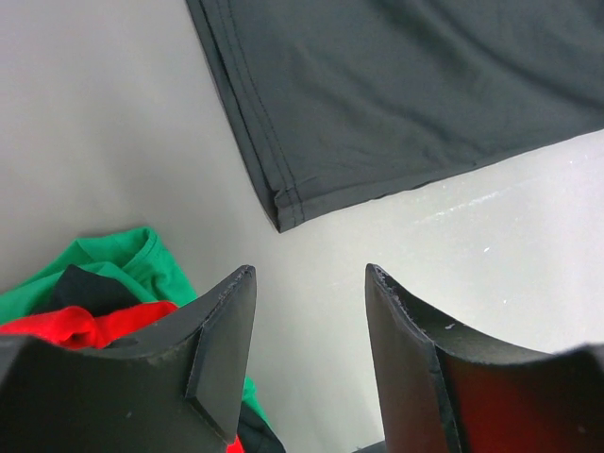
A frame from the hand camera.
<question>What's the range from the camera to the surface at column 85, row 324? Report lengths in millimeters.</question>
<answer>174 millimeters.</answer>
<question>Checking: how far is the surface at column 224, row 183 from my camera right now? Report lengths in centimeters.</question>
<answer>25.0 centimeters.</answer>
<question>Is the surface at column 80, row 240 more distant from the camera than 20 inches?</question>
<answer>No.</answer>
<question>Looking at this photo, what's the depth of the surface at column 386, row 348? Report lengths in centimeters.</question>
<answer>10.6 centimeters.</answer>
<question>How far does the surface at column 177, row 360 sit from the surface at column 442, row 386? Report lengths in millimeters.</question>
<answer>46 millimeters.</answer>
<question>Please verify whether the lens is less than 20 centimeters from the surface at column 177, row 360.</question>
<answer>Yes.</answer>
